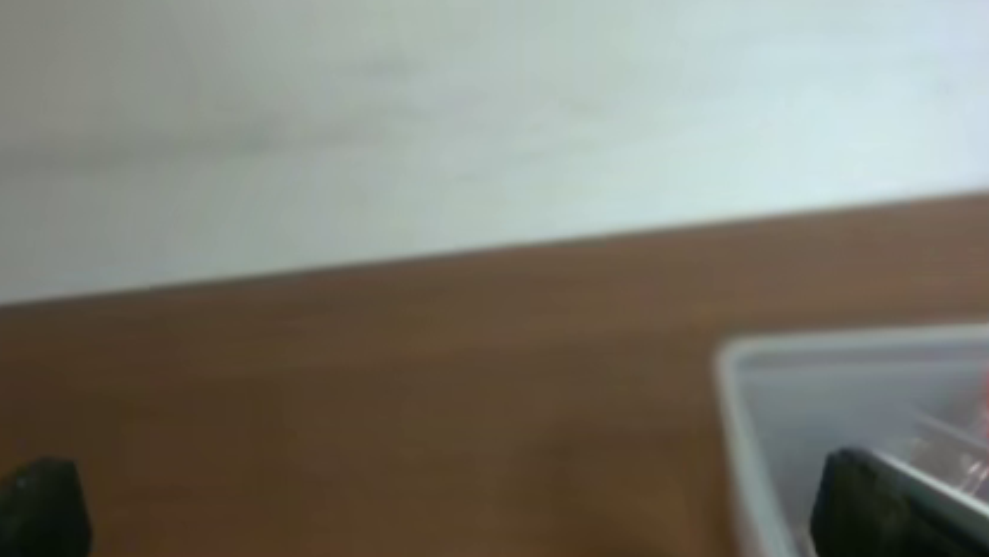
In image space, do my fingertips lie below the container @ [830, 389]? yes
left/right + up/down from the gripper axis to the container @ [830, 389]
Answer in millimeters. 169 mm right, 149 mm down
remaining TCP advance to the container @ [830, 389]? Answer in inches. approximately 8.2 in
